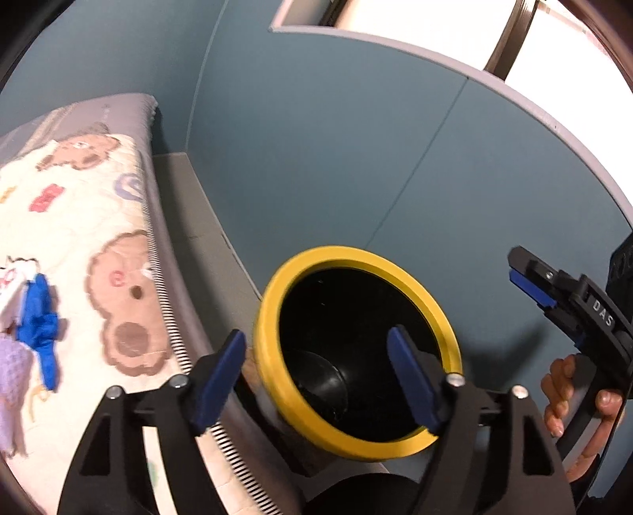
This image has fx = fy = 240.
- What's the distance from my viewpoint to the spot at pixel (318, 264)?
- Approximately 29.8 cm
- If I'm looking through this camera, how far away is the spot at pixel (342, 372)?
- Approximately 43.3 cm
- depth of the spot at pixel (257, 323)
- Approximately 21.7 cm
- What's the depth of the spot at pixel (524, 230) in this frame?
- Approximately 23.7 cm
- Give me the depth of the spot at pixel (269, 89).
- Approximately 56.6 cm
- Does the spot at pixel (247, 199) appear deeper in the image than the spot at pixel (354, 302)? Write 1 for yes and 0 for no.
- 1
